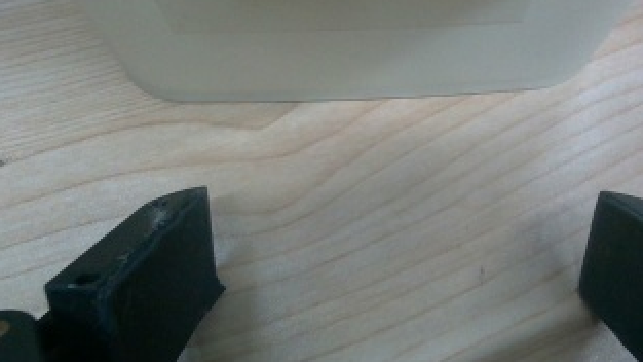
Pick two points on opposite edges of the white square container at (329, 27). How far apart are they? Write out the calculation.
Real span ≈ 12.1 cm
Edge pixels: (97, 26), (611, 26)
Span in the image = 611 - 97 = 514 px
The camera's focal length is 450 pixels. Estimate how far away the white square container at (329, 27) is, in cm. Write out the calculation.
Depth = focal length × real span / span in the image = 450 × 12.1 / 514 = 10.6 cm
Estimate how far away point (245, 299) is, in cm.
10.0
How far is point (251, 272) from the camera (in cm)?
10.3
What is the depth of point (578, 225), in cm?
10.7
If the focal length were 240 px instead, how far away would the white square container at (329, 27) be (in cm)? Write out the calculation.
Depth = focal length × real span / span in the image = 240 × 12.1 / 514 = 5.6 cm
